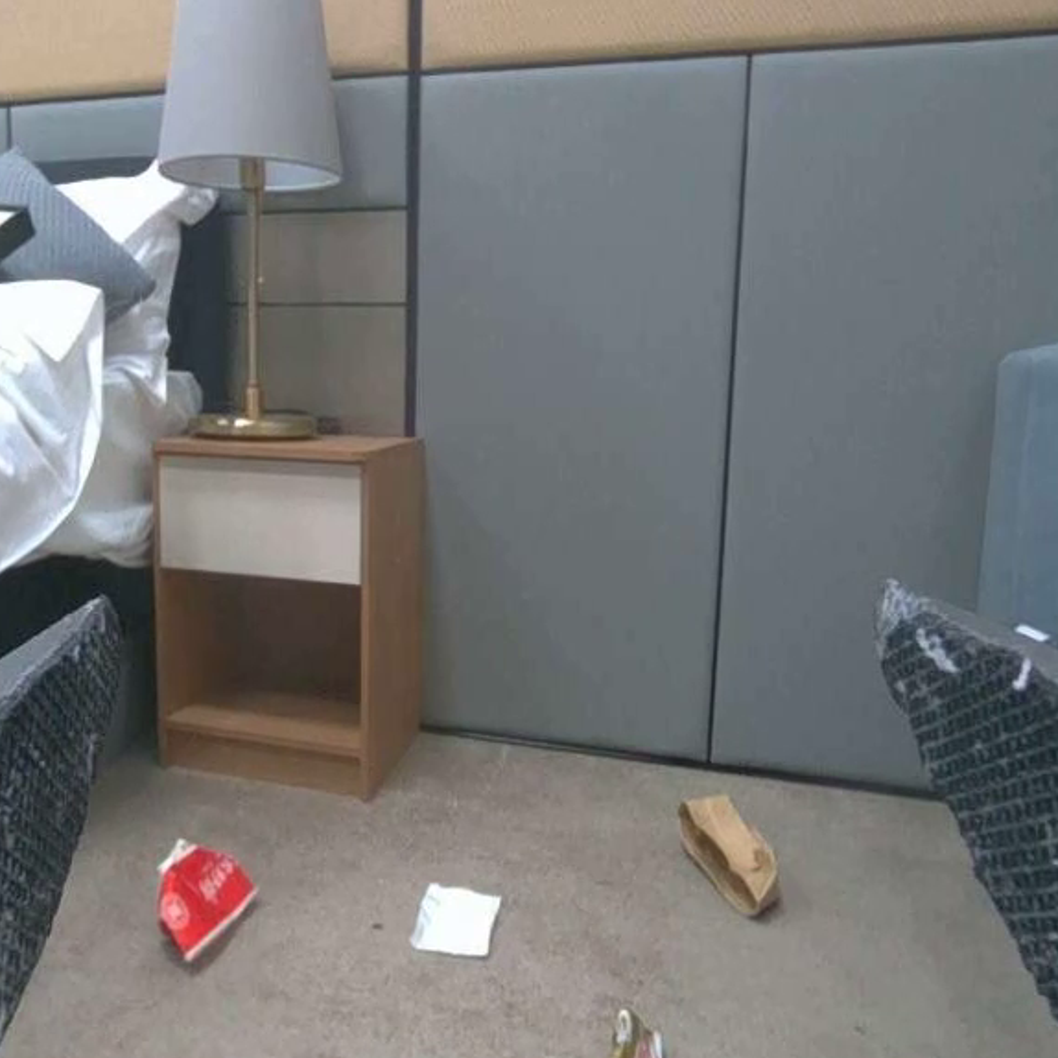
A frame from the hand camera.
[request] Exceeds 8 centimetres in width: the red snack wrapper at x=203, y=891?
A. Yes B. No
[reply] A. Yes
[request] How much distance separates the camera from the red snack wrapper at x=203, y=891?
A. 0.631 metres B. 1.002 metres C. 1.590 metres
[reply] B. 1.002 metres
